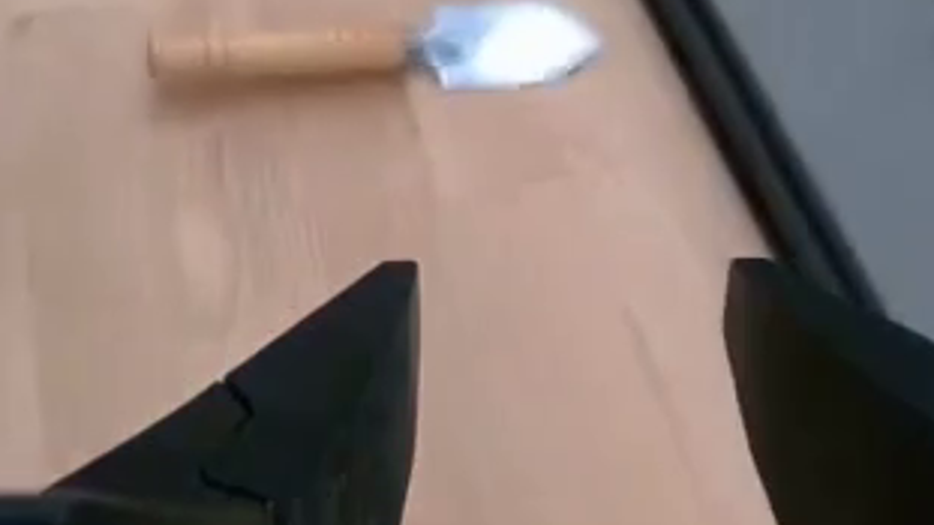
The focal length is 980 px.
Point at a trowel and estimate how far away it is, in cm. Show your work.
Location: (494, 46)
Endpoints: (151, 45), (599, 45)
Size in pixels = 599 - 151 = 448 px
True size ~ 17.6 cm
Depth = focal length * true size / size in pixels = 980 * 17.6 / 448 = 38.5 cm
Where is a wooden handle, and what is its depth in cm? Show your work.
Location: (340, 52)
Endpoints: (151, 61), (406, 50)
Size in pixels = sqrt((406 - 151)**2 + (61 - 50)**2) = 255 px
True size ~ 9.4 cm
Depth = focal length * true size / size in pixels = 980 * 9.4 / 255 = 36.1 cm
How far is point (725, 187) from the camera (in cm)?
37.9
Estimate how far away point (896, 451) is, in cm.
7.2
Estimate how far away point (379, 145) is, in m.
0.37
